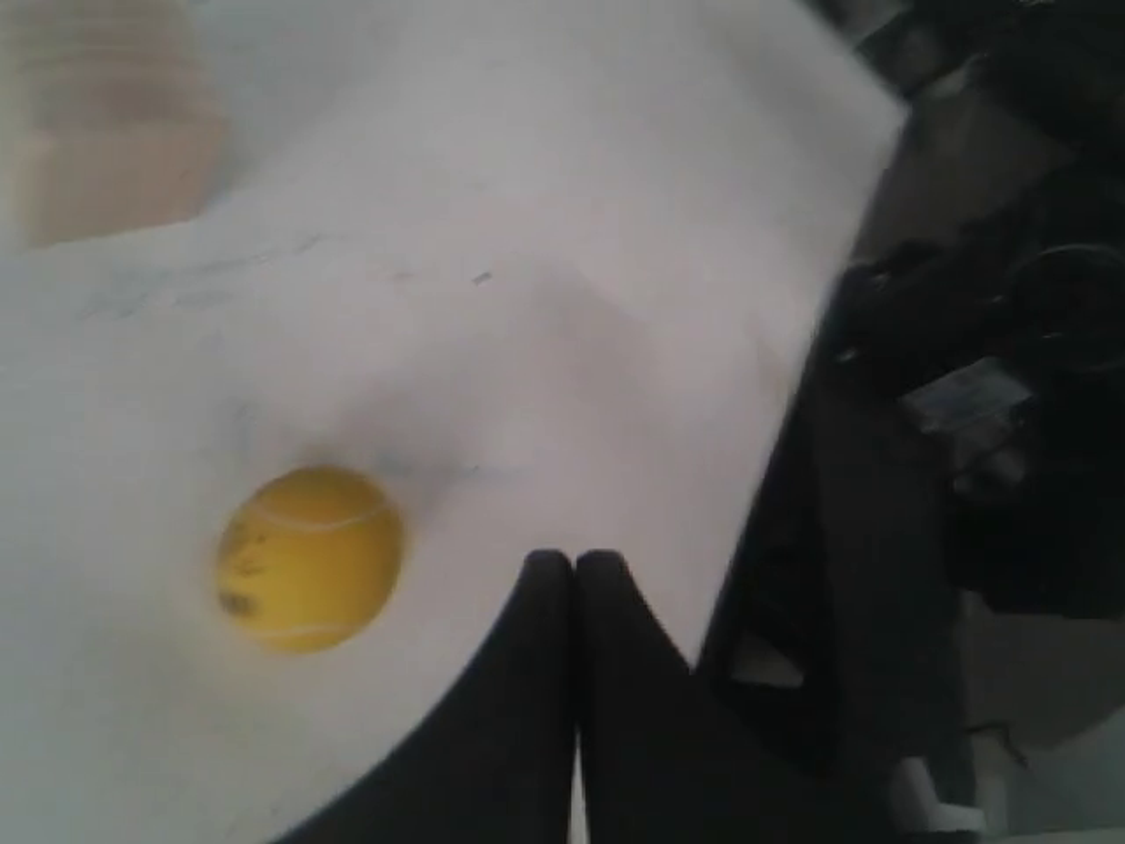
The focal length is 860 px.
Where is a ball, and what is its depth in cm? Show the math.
Pixel: (306, 558)
Edges: (243, 625), (380, 488)
Span in pixels = √((380 - 243)² + (625 - 488)²) = 194 px
Physical span ≈ 6.2 cm
Depth = focal length · physical span / span in pixels = 860 · 6.2 / 194 = 27.5 cm
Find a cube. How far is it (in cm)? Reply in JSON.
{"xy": [106, 141], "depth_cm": 28.9}
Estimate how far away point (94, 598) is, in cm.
27.4
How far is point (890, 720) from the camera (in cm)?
47.6
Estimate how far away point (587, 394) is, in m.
0.419
